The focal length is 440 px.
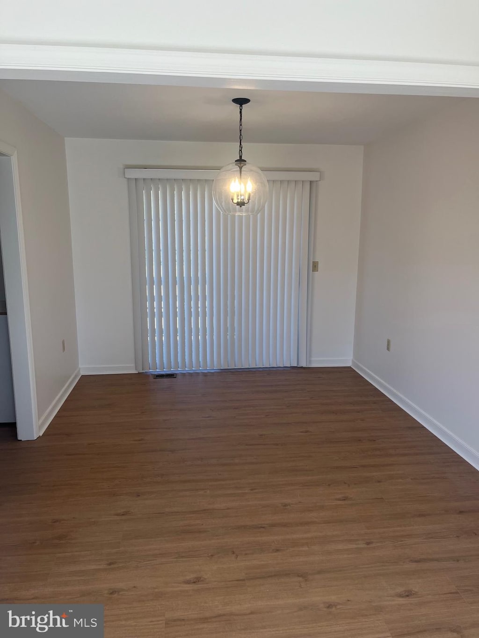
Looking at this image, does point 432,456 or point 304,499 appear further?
point 432,456

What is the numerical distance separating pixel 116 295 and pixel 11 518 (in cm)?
265

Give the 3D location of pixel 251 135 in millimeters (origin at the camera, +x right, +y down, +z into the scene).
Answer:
(112, -1726, 4184)

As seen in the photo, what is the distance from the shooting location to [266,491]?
107 inches

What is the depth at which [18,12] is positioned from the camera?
56.1 inches

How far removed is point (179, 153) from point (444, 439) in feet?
11.6

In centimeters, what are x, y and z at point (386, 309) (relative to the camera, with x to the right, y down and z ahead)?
(140, -9, 425)

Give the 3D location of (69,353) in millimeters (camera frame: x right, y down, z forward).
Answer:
(-1681, 338, 4395)

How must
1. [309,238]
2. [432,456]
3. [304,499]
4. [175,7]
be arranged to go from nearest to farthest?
[175,7] → [304,499] → [432,456] → [309,238]

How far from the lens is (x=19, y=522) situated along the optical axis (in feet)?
7.86

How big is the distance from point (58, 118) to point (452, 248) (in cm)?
318

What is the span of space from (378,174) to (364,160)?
0.42 metres

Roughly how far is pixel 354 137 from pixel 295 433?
9.24ft

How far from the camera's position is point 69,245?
14.8 feet

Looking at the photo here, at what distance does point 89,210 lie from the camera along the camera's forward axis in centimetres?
454

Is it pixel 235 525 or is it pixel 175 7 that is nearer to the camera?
pixel 175 7

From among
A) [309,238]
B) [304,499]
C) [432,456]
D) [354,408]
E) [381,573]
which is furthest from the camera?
[309,238]

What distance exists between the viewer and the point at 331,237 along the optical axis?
4875 mm

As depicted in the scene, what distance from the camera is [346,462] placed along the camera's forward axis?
9.97 feet

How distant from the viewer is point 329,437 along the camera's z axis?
3416 mm

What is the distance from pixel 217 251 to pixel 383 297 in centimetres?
176

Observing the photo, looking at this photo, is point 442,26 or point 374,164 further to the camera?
point 374,164

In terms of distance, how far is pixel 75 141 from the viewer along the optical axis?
439 cm
